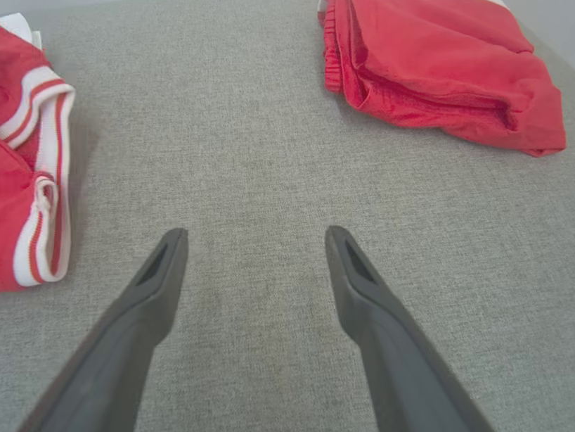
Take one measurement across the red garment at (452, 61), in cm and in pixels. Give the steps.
Real span: about 15.6 cm
Endpoints: (322, 23), (559, 93)
Span in the image = sqrt((559 - 322)^2 + (93 - 23)^2) = 247 px
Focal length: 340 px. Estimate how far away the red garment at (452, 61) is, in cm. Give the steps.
Distance from the camera = focal length * real span / span in the image = 340 * 15.6 / 247 = 21.5 cm
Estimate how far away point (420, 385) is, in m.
0.063
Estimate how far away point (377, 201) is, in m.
0.193
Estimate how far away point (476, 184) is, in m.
0.201
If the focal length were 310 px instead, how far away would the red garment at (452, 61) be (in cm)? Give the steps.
Distance from the camera = focal length * real span / span in the image = 310 * 15.6 / 247 = 19.6 cm
